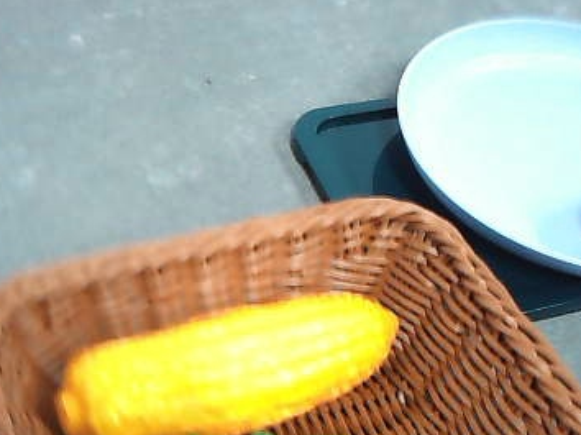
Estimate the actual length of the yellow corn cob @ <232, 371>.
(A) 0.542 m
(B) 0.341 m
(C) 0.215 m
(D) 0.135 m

D

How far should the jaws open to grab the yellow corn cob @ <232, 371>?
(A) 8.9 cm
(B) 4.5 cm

B

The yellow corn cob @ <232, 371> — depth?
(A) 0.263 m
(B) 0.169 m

A

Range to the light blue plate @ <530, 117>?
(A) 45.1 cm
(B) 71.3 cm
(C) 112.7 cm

A

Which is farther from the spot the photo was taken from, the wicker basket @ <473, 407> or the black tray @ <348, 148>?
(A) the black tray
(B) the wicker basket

A

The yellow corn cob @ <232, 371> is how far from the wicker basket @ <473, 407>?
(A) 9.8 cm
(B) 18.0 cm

A

